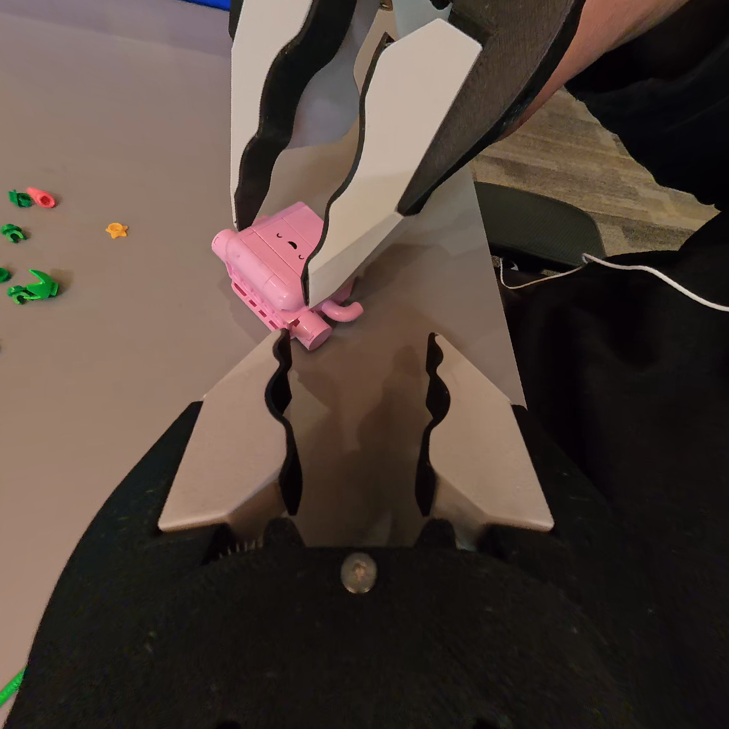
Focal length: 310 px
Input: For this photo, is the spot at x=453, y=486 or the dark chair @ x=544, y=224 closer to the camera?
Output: the spot at x=453, y=486
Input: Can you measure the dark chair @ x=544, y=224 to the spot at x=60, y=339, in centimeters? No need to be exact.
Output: 42 centimeters
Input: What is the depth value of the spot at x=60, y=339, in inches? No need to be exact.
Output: 6 inches
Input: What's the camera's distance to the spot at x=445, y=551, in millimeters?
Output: 53 millimeters
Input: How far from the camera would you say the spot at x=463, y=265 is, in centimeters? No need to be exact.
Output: 22 centimeters
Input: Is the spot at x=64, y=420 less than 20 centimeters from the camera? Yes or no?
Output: yes
